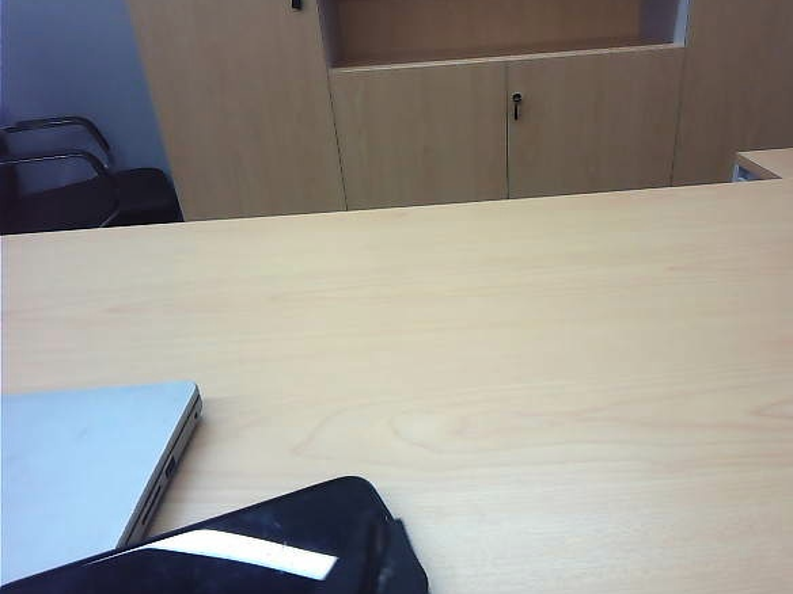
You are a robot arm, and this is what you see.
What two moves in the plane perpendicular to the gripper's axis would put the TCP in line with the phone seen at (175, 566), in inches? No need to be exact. 4 inches to the left, then 6 inches down
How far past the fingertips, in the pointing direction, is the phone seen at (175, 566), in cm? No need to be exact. 10 centimeters
